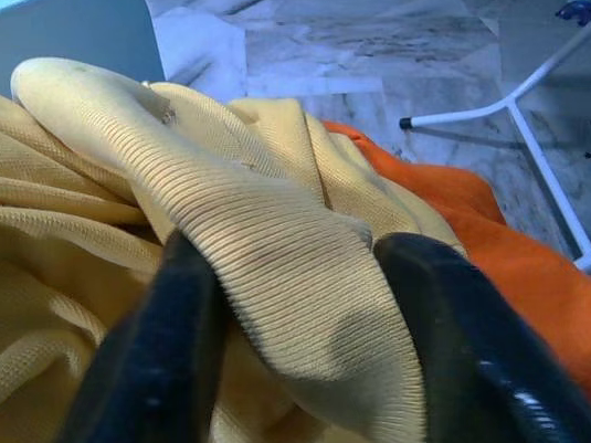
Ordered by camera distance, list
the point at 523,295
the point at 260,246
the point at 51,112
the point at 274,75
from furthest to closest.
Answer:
the point at 274,75
the point at 523,295
the point at 51,112
the point at 260,246

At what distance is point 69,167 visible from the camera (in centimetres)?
11.9

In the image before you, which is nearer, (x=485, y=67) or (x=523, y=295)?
(x=523, y=295)

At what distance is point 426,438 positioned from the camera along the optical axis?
7.0cm

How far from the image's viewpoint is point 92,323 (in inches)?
4.08

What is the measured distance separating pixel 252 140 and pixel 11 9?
0.242m

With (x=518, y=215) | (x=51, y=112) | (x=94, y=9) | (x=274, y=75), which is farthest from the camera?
(x=274, y=75)

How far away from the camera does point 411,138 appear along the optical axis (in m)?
1.036

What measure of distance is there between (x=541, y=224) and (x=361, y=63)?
595 millimetres

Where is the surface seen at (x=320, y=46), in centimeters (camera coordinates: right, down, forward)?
(6.9, -47.5, 123.0)

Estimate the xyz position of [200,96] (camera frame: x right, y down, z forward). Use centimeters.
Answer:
(-3.4, -4.5, 16.1)

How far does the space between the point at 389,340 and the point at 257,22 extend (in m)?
1.363

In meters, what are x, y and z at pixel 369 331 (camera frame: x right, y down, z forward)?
(0.012, 0.018, 0.073)

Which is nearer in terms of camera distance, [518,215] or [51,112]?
[51,112]

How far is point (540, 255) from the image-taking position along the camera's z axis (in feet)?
0.652

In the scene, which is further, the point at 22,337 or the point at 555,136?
the point at 555,136

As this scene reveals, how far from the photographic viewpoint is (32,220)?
0.320 feet

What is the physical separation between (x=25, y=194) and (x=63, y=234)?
14mm

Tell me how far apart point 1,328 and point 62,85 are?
0.065 m

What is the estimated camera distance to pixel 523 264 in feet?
0.637

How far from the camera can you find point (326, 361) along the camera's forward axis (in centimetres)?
7.2

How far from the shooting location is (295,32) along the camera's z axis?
1.268 meters

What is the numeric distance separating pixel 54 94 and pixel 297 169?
0.240 feet
